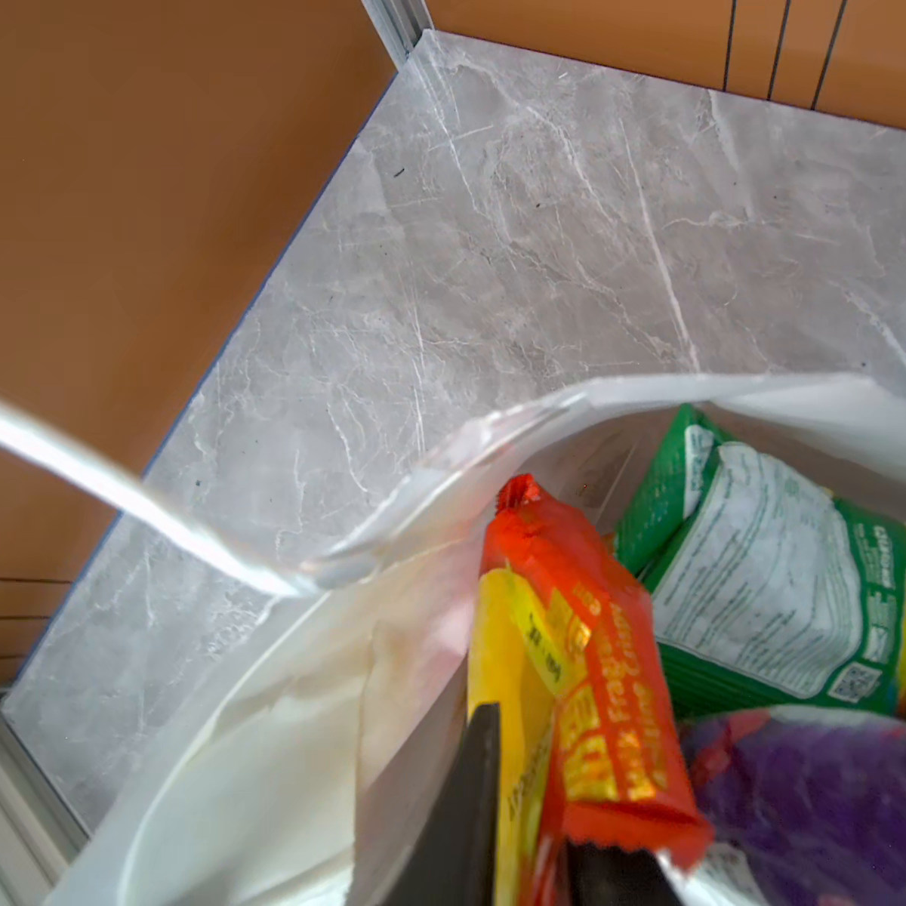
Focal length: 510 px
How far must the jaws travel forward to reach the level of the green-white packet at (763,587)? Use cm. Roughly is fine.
Around 4cm.
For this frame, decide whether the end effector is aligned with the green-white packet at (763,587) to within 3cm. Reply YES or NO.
NO.
